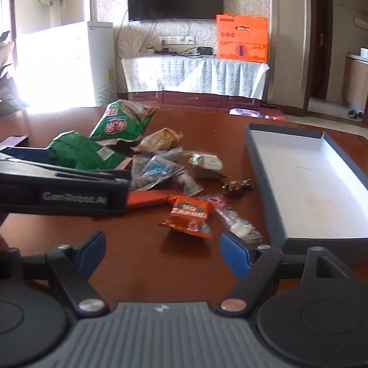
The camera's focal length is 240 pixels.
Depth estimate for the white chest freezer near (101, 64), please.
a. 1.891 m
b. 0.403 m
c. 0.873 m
a
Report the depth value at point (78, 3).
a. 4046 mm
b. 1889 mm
b
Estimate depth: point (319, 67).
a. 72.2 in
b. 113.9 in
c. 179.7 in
b
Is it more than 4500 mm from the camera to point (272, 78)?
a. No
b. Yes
a
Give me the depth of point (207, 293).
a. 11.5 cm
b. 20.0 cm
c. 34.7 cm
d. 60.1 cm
b
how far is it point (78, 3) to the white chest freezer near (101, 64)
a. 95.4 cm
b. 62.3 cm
a
